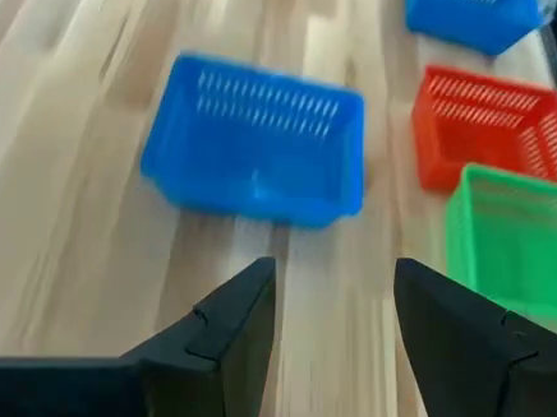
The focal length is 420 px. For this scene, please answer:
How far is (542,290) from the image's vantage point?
0.354 m

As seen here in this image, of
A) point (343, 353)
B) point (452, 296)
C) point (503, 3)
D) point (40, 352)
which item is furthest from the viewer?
point (503, 3)

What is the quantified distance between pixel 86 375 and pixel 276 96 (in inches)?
13.17

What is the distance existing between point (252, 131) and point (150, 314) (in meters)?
0.178

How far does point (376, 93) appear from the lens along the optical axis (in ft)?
1.409

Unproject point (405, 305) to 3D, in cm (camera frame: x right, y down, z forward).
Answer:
(3.0, 2.2, 9.4)

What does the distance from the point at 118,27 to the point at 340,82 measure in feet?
0.733

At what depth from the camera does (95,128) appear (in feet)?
1.152

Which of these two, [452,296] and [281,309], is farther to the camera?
[281,309]

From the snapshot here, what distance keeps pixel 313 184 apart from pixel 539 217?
215mm

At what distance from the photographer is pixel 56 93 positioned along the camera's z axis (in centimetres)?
35.9

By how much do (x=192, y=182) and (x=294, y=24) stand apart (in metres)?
0.257

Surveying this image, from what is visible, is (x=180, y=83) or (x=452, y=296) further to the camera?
(x=180, y=83)

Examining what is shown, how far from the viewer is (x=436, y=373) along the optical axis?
0.262 ft

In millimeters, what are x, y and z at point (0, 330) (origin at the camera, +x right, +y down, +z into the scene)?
(-176, 78, 273)

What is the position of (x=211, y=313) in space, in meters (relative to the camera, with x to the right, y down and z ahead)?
(-0.012, 0.018, 0.073)

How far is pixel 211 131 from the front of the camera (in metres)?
0.369

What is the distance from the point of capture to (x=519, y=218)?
14.72 inches

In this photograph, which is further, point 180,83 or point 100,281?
point 180,83

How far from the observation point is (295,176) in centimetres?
36.4

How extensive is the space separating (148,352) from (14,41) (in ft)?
1.364

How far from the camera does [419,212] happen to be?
37.2 cm

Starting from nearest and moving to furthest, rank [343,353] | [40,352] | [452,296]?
[452,296] → [40,352] → [343,353]
